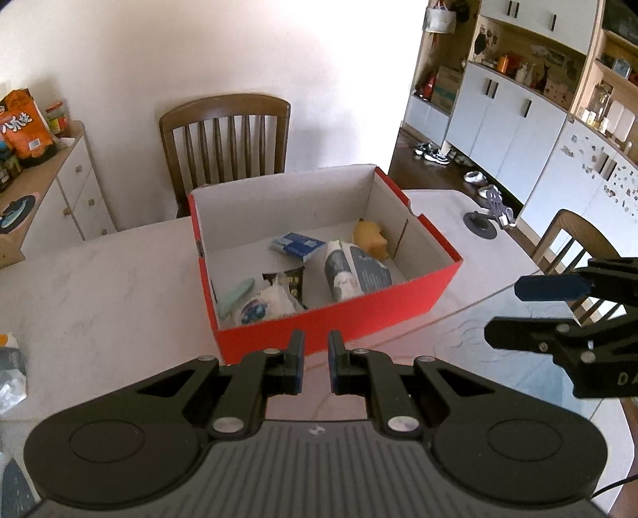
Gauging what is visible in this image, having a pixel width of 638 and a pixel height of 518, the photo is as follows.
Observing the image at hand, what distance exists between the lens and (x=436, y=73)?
7.208 feet

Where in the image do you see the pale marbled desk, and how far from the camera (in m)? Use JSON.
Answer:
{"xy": [119, 287], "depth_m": 0.367}

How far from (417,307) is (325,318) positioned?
0.491 ft

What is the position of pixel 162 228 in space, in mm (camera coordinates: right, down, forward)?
(-259, -63, 455)

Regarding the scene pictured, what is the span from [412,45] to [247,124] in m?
0.752

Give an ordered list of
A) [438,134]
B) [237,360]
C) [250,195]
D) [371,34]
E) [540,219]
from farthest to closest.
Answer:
[438,134] → [540,219] → [371,34] → [250,195] → [237,360]

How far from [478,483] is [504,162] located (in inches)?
97.55

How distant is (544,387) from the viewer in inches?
12.57

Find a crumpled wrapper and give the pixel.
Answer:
(12, 370)

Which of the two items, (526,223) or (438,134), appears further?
(438,134)

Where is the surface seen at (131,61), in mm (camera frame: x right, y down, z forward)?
(-587, -649, 643)

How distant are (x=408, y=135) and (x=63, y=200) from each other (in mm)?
2946

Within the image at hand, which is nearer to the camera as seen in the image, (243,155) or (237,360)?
(237,360)

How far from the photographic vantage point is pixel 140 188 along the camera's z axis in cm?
99.5

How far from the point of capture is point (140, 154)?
0.903 m

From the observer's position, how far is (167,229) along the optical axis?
45.5cm

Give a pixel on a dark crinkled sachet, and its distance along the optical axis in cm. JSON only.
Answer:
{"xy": [293, 281], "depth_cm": 36.4}

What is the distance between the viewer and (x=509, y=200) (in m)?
1.980

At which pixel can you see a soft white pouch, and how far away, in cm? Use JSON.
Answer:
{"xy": [262, 305], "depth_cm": 30.9}

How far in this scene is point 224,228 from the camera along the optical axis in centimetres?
41.0

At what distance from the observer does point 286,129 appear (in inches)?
38.79
